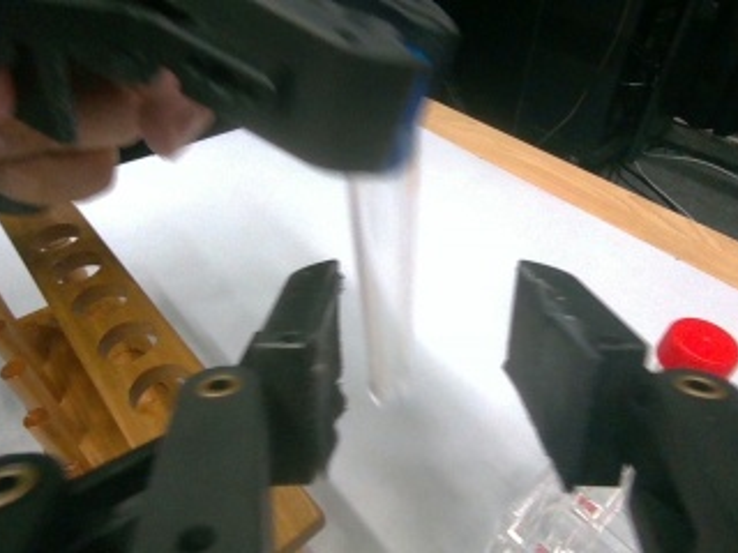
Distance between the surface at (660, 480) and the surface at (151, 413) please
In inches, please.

about 6.6 in

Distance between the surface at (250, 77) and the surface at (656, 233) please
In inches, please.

about 17.8 in

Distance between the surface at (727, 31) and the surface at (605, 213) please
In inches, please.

about 70.2 in

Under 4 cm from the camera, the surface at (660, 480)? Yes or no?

no

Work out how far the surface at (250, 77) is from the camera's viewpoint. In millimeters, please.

about 77 mm

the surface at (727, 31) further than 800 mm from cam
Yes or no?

yes

